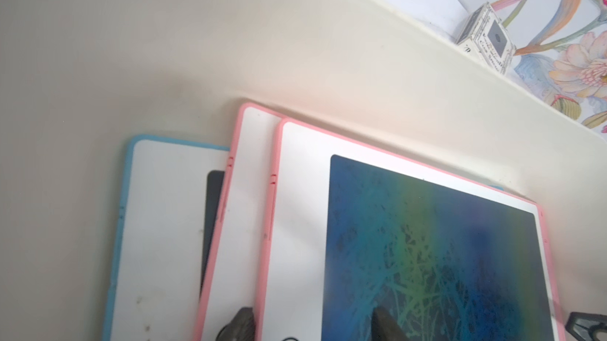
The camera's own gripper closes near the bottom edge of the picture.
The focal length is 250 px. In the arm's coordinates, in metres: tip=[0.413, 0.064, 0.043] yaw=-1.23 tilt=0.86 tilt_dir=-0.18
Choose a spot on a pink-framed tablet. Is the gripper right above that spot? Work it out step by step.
Pink-framed tablet: at (234, 251)
Where the gripper would land: (308, 319)
Offset right in the image ≈ -0.031 m
Offset up in the image ≈ 0.025 m
Image right, in the arm's axes = (cos(yaw), sin(yaw)) = (cos(-1.23), sin(-1.23)) = (0.334, -0.942)
Image up, in the arm's axes = (-sin(yaw), cos(yaw)) = (0.942, 0.334)
Move = offset right × image right + offset up × image up = -0.031 × (0.334, -0.942) + 0.025 × (0.942, 0.334) = (0.013, 0.038) m
Target = tip + move = (0.413, 0.064) + (0.013, 0.038) = (0.426, 0.102) m
Distance to move = √(0.013² + 0.038²) = 0.040 m
Lined up (within 0.02 m)? 0.040 ≥ 0.02, so no
